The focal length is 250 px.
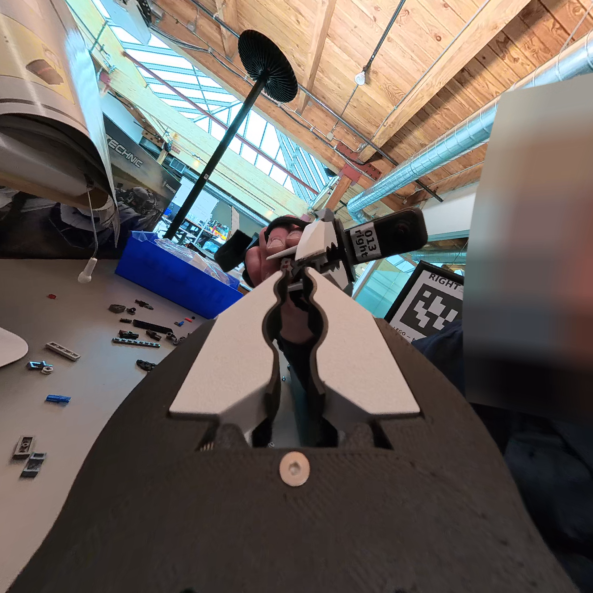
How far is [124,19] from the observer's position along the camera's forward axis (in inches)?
117.18

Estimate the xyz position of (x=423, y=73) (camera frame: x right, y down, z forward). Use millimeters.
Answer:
(1315, -2305, 2573)

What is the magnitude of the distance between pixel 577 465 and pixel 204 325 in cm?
37.2

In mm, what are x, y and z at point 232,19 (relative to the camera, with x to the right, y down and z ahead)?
(-846, -3634, 3269)

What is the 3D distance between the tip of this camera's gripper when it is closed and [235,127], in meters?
1.73

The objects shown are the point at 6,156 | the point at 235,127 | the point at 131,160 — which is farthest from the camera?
the point at 235,127

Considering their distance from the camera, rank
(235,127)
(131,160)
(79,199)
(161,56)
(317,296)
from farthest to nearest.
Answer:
(161,56) → (235,127) → (131,160) → (79,199) → (317,296)

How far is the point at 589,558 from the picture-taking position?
0.675 feet

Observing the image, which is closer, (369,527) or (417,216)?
(369,527)

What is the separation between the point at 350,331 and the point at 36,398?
0.912ft

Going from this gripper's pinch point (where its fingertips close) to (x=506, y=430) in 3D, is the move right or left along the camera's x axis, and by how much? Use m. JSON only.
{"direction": "right", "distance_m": 0.245}

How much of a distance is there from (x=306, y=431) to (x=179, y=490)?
39.0 centimetres

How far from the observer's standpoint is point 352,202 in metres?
4.36

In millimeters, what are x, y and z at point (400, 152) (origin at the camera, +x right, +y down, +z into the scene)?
(1548, -2146, 3705)

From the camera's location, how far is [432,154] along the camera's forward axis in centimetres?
233.4

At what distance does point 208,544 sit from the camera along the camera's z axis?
0.04 meters

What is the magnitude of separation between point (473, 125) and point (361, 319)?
258.5cm

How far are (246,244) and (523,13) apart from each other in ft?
9.81

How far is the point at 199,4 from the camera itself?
291.2 cm

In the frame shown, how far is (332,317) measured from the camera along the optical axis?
94 mm

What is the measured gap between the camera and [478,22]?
1797 millimetres

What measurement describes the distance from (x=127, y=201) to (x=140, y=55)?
250.10 inches

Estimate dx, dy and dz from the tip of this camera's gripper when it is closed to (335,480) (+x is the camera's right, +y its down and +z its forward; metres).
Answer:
(0.007, 0.051, -0.104)

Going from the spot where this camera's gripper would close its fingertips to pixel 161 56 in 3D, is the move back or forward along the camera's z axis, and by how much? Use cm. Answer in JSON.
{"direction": "forward", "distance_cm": 436.9}

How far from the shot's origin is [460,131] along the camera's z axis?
2.01 metres

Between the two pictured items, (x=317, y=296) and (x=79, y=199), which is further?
(x=79, y=199)
